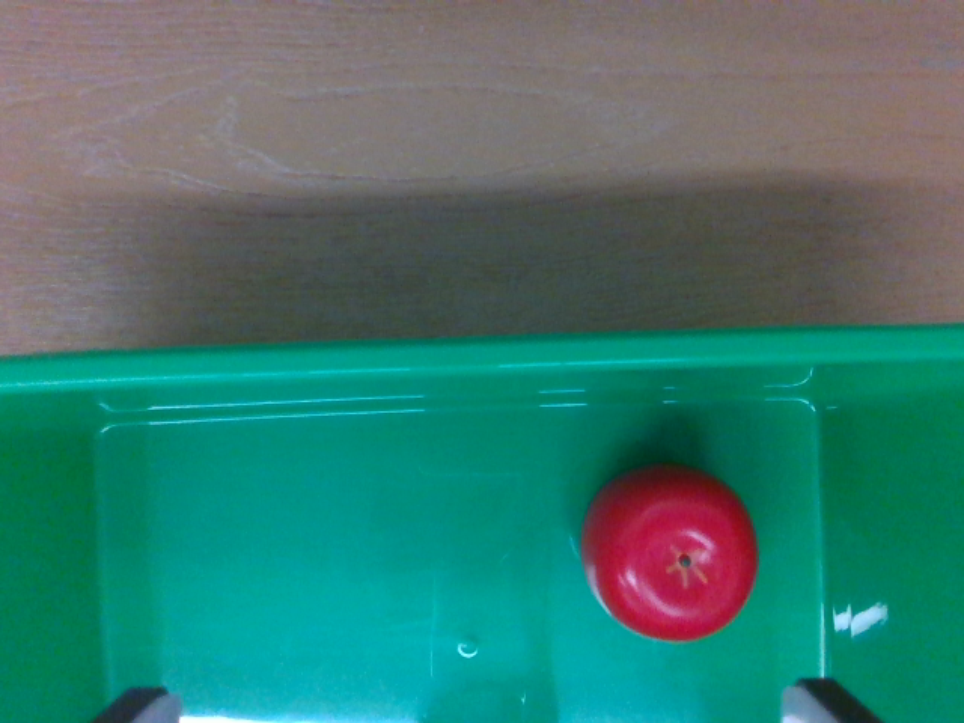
Determine the physical width of the glossy red fruit.

about 2.9 inches

I want to know how far the glossy red fruit is from the camera.

about 14.8 inches

